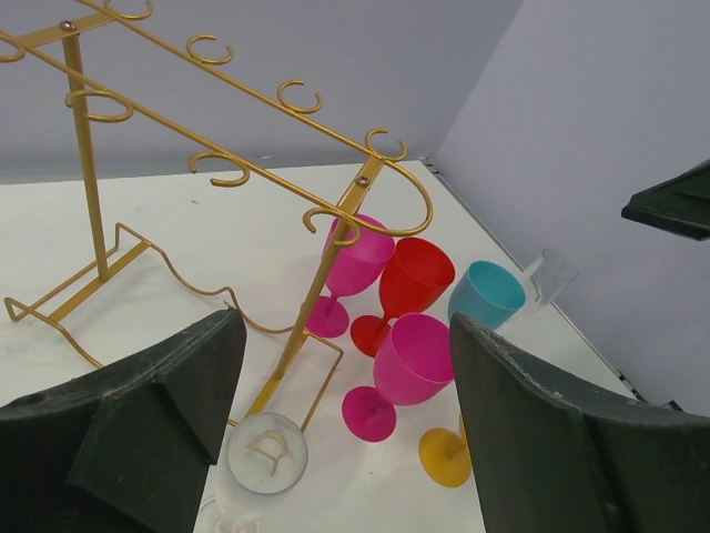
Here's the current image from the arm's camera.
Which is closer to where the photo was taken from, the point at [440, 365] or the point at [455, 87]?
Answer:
point at [440, 365]
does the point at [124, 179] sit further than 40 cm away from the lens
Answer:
yes
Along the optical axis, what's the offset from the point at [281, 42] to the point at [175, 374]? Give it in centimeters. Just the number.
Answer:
-57.9
